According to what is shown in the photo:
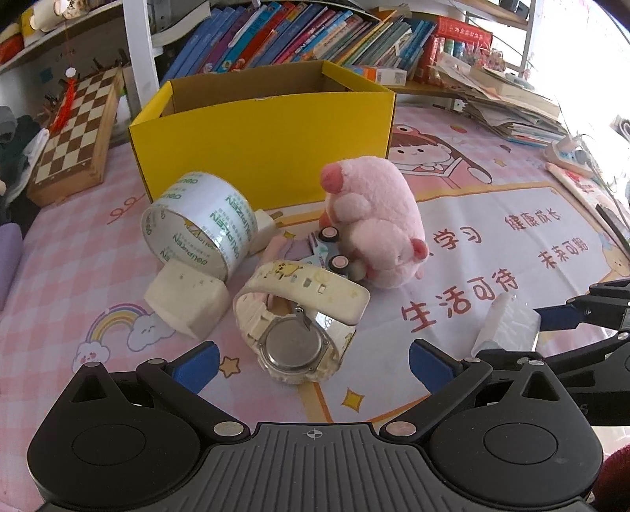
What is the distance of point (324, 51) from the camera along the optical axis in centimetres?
50.8

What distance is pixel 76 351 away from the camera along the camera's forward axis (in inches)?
7.03

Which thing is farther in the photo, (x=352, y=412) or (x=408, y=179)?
(x=408, y=179)

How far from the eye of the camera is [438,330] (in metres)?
0.205

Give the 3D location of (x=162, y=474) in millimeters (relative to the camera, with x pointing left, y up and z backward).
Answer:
(30, -39, -41)

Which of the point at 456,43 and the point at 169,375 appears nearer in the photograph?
the point at 169,375

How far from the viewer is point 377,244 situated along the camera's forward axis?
0.195 metres

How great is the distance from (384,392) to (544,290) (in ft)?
0.662

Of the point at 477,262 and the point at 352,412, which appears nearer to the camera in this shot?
the point at 352,412

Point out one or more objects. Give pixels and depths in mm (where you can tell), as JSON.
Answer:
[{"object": "watch", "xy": [295, 315]}, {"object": "cream block", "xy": [187, 303], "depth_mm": 182}, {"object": "open yellow cardboard box", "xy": [268, 134], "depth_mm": 228}]

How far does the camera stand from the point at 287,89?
0.376 meters

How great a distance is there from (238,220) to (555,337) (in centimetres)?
28.5

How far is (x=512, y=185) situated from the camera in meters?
0.360

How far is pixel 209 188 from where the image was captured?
18.3 cm

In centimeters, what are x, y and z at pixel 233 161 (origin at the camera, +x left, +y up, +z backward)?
(7.2, 9.6, -23.8)

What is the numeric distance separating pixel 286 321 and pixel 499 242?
24.2cm

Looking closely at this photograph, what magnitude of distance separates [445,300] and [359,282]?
7.4cm

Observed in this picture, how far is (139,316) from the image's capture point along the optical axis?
0.206 m
